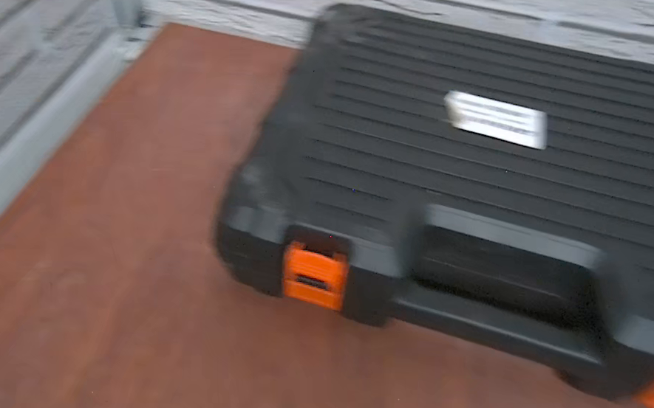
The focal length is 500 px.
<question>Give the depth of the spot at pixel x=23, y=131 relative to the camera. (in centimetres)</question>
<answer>46.7 cm.</answer>
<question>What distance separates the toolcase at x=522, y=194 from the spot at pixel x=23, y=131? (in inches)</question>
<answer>17.6 in.</answer>
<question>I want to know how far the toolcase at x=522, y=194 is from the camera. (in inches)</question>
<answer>12.9 in.</answer>
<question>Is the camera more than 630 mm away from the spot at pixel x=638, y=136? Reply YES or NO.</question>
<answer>NO.</answer>
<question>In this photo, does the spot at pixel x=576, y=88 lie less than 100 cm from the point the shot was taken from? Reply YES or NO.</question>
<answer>YES.</answer>
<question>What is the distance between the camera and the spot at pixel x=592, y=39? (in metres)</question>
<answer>0.494 m.</answer>
